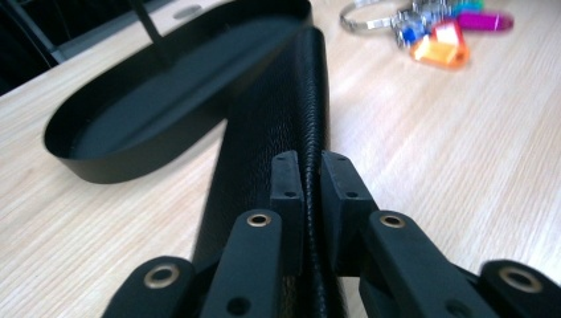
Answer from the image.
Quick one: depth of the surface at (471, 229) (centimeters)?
14.7cm
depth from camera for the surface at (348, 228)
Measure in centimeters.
7.7cm
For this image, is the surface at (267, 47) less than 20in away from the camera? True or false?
true
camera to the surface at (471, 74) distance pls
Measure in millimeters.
223mm
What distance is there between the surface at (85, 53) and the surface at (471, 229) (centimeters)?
54.3cm
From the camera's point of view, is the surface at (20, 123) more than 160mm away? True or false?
true
